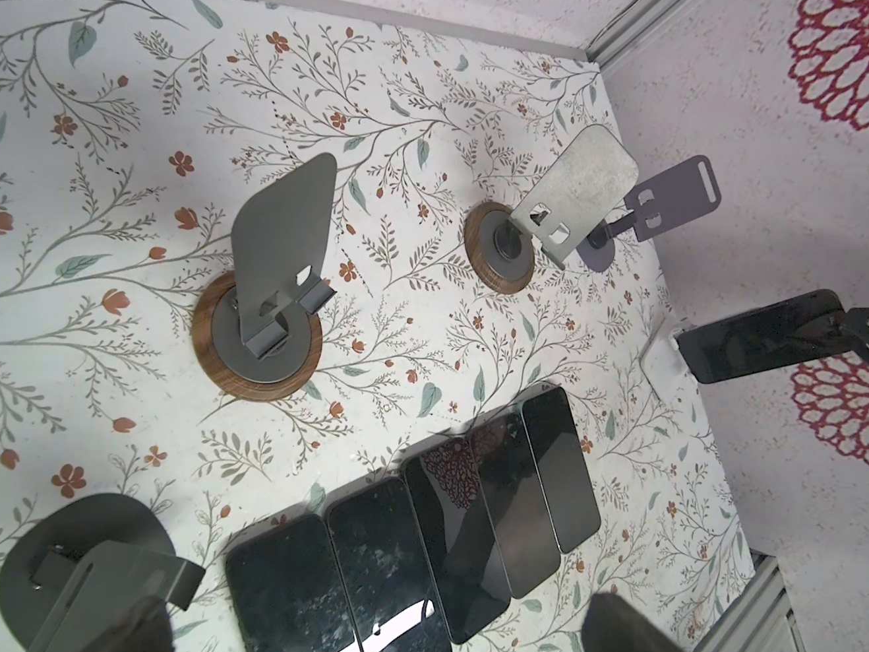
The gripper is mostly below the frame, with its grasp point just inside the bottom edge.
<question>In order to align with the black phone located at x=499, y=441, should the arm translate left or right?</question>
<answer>right</answer>
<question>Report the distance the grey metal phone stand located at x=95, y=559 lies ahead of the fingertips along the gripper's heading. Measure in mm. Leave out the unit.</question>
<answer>67</answer>
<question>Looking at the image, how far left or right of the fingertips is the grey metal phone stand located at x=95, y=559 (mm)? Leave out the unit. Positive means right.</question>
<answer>-115</answer>
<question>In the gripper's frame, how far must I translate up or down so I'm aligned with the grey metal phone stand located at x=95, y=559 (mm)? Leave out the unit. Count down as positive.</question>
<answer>57</answer>
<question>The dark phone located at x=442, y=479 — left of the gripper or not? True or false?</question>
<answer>False</answer>
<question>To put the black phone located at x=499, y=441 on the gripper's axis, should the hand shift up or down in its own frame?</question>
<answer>down</answer>
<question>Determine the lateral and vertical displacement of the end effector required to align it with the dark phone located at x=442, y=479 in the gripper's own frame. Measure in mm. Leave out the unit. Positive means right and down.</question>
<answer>[52, 160]</answer>
